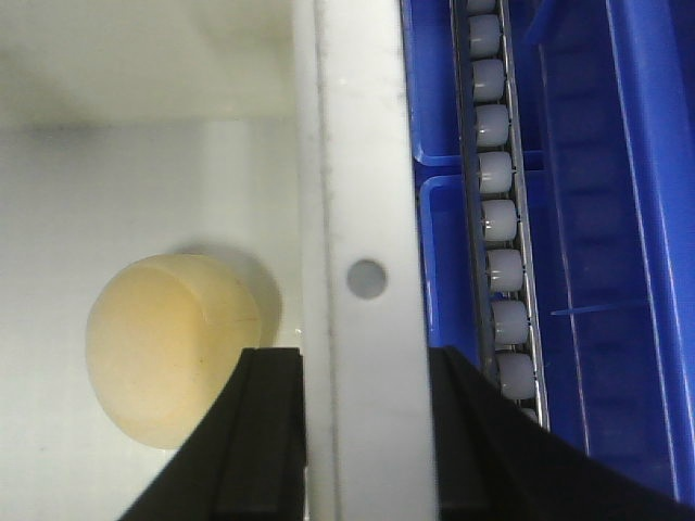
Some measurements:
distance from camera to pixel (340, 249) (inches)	3.1
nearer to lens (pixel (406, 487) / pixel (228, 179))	pixel (406, 487)
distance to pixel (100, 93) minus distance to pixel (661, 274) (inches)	4.3
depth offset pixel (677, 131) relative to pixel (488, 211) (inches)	-7.1
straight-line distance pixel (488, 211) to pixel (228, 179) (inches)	6.7
